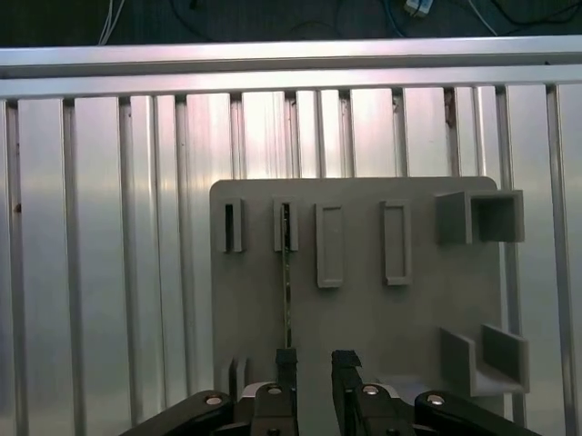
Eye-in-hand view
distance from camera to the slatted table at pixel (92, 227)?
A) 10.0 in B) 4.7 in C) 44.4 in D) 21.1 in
A) 10.0 in
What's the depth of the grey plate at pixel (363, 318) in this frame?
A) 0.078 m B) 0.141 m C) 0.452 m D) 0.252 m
D) 0.252 m
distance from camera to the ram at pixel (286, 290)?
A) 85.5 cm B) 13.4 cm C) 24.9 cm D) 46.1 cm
C) 24.9 cm
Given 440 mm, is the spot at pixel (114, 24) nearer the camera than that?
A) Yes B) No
B) No
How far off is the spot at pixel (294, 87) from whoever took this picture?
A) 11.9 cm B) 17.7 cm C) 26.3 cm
C) 26.3 cm
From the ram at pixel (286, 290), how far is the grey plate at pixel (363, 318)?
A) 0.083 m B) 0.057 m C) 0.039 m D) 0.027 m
B) 0.057 m
